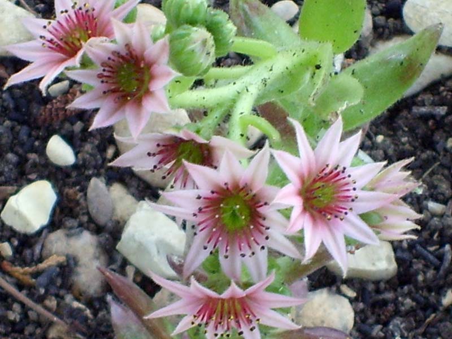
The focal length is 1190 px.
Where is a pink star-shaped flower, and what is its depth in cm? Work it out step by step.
Pixel: (329, 192)
Opposite edges: (296, 121), (345, 269)
Size in the image = sqrt((345 - 296)^2 + (269 - 121)^2) = 156 px
Physical size: about 2.2 cm
Depth = focal length * physical size / size in the image = 1190 * 2.2 / 156 = 16.8 cm
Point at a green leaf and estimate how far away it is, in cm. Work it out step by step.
Pixel: (389, 75)
Opposite edges: (343, 124), (439, 24)
Size in the image = sqrt((439 - 343)^2 + (124 - 24)^2) = 139 px
Physical size: about 2.3 cm
Depth = focal length * physical size / size in the image = 1190 * 2.3 / 139 = 19.7 cm
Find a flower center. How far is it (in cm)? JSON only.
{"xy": [226, 315], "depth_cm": 17.0}
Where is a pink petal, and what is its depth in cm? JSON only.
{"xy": [304, 148], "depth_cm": 16.4}
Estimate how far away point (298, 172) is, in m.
0.165
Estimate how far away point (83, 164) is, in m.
0.233
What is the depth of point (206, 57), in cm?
16.6
